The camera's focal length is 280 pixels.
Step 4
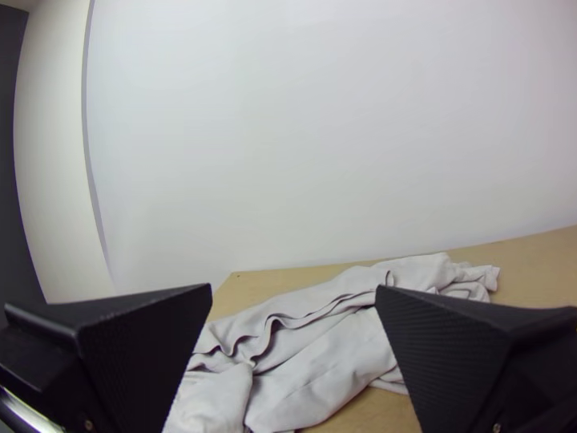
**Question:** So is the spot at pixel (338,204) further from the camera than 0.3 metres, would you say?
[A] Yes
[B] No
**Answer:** A

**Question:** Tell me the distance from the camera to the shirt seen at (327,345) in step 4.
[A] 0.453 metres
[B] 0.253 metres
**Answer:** B

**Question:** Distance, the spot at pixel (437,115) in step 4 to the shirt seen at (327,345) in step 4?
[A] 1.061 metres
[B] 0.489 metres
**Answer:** B

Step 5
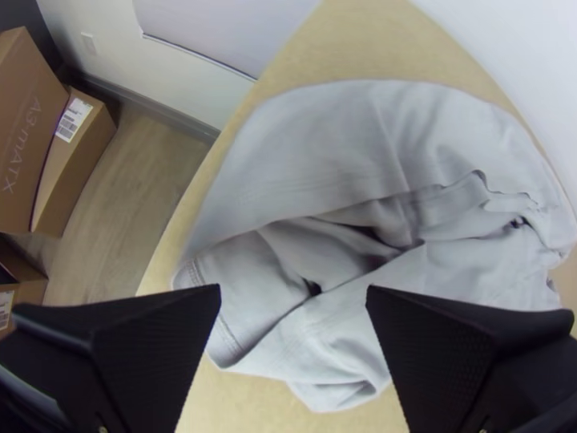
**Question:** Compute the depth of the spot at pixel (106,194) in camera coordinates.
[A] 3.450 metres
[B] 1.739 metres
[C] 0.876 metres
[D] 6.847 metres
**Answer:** C

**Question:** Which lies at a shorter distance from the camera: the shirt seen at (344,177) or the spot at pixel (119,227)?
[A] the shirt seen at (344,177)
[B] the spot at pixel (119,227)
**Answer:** A

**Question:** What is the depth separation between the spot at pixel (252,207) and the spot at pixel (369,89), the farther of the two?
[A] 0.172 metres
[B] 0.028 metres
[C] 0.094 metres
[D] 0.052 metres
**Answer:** D

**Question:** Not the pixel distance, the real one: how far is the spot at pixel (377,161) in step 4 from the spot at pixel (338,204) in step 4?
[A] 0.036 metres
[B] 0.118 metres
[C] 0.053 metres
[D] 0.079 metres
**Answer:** B

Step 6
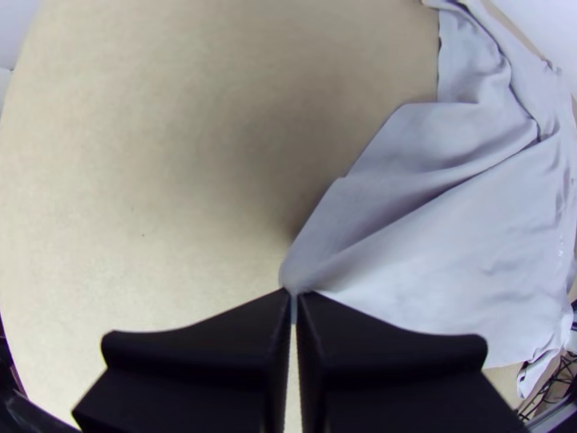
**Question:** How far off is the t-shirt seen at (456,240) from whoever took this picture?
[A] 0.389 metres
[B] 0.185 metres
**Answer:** B

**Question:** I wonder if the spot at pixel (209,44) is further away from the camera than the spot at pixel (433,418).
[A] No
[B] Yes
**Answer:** B

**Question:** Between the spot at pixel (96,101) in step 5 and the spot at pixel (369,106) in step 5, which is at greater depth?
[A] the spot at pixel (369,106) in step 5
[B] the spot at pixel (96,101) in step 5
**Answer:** B

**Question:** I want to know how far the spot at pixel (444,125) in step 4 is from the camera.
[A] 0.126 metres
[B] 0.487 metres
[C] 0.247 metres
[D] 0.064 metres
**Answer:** B

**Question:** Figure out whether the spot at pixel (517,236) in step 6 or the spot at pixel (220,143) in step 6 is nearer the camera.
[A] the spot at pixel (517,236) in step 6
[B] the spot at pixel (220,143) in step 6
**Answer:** B

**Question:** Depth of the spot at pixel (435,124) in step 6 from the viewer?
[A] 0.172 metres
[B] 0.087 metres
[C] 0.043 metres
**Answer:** A

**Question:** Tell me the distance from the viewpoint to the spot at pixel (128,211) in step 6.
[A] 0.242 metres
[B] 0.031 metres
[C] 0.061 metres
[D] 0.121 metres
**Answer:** D

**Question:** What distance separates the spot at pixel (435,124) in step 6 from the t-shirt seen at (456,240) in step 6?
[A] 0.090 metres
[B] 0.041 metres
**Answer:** A

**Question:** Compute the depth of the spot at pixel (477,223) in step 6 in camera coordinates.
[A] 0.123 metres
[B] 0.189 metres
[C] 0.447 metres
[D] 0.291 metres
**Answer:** B

